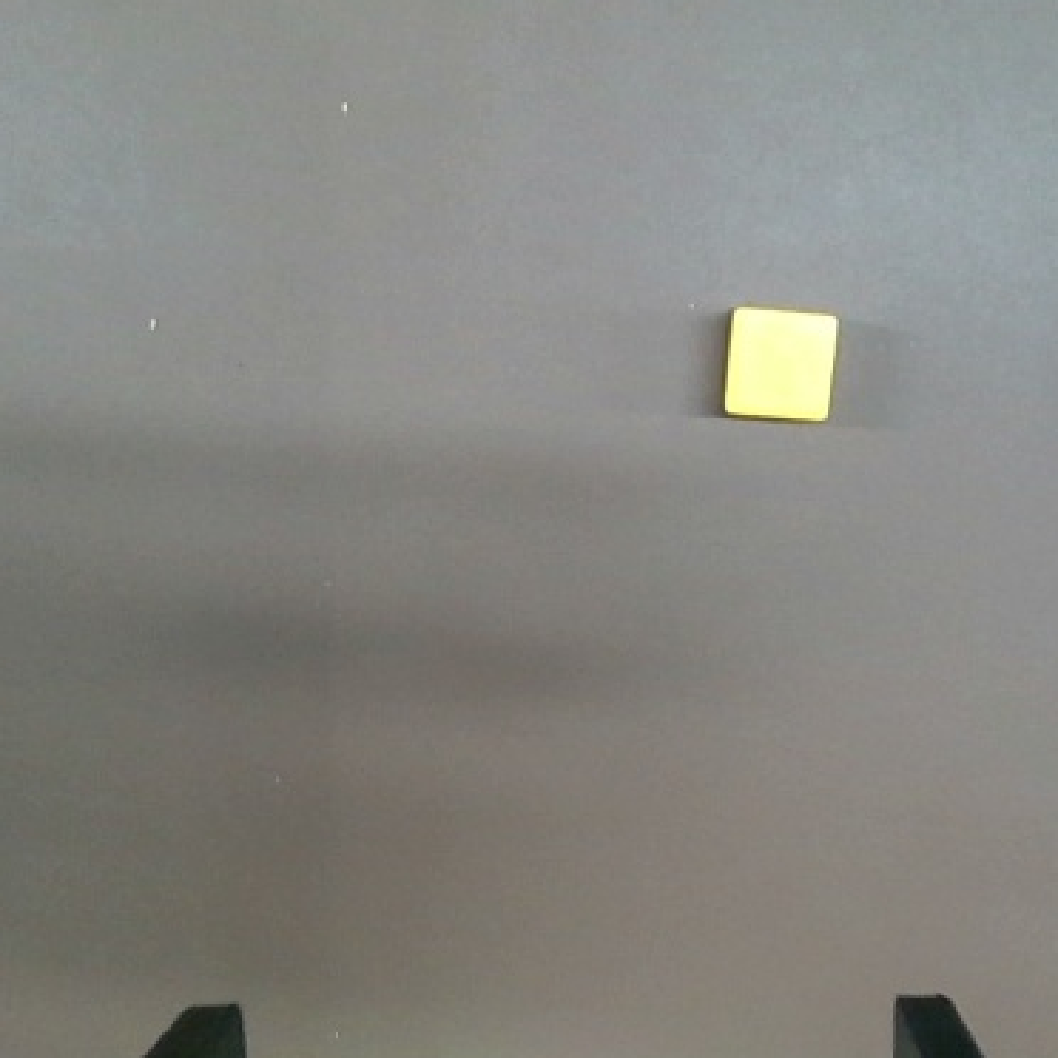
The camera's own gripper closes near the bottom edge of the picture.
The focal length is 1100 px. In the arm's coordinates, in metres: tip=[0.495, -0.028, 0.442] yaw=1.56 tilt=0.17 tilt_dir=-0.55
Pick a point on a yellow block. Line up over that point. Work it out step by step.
Yellow block: pixel (780, 368)
Spot straight below the gripper: (686, 516)
Gap right in the picture ≈ 0.046 m
Gap up in the picture ≈ 0.080 m
Picture right, in the arm's axes = (cos(yaw), sin(yaw)) = (cos(1.56), sin(1.56)) = (0.011, 1.000)
Picture up, in the arm's axes = (-sin(yaw), cos(yaw)) = (-1.000, 0.011)
Move = gap right * picture right + gap up * picture up = 0.046 * (0.011, 1.000) + 0.080 * (-1.000, 0.011) = (-0.079, 0.047) m
Target = tip + move = (0.495, -0.028) + (-0.079, 0.047) = (0.416, 0.019) m
Distance to move = sqrt((-0.079)^2 + 0.047^2) = 0.092 m
Lined up before the move (within 0.02 m)? 0.092 >= 0.02, so no
